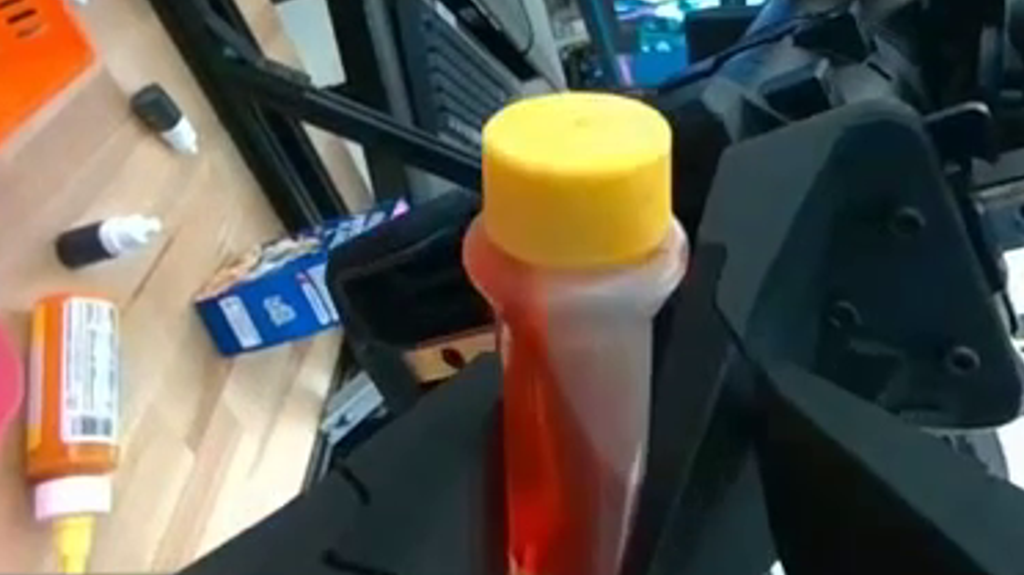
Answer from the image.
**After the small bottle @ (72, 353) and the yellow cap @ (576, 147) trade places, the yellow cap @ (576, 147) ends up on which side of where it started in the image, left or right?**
left

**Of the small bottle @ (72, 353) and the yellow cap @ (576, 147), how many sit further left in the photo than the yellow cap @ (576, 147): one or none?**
one

